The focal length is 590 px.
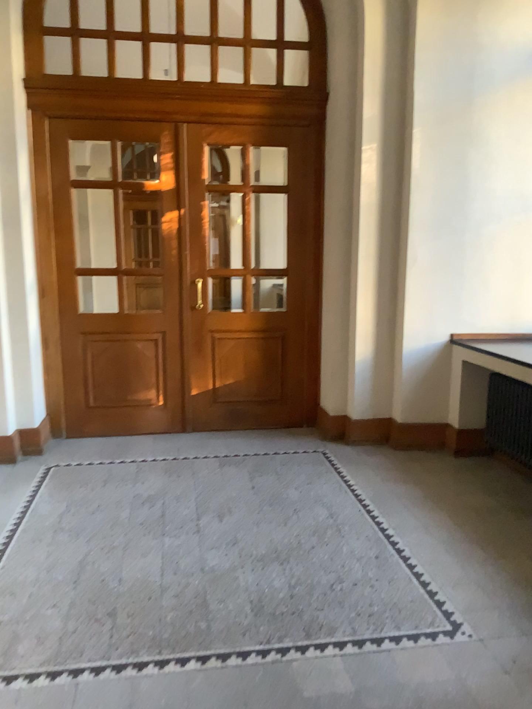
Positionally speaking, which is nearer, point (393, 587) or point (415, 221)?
point (393, 587)

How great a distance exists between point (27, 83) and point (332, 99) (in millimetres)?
2364

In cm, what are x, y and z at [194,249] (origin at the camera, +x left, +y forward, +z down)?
(60, 500, -83)

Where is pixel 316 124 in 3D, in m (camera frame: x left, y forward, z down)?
(-0.43, 4.94, -1.86)

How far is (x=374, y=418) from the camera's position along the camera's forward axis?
4902 mm

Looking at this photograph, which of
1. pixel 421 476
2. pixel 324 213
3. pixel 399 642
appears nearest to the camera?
pixel 399 642

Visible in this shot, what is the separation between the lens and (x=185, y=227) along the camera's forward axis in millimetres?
4945

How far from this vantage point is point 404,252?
4648mm

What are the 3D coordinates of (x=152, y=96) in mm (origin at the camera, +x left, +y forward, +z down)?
(896, 4703, -1991)

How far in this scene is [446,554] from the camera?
312 centimetres

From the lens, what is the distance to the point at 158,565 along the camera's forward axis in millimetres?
2992

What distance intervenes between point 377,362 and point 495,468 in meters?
1.20

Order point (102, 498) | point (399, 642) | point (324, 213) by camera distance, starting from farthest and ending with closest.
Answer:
point (324, 213), point (102, 498), point (399, 642)

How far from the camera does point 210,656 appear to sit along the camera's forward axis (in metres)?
2.31

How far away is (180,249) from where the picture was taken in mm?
4969

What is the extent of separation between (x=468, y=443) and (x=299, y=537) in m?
1.95

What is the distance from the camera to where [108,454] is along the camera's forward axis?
464 cm

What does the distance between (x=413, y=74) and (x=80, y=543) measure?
3.93 m

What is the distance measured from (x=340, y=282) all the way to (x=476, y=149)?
1.42 m

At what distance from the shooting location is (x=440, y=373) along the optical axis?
15.5ft

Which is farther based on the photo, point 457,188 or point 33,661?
point 457,188

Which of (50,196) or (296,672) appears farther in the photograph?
(50,196)

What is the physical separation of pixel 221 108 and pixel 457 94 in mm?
1829
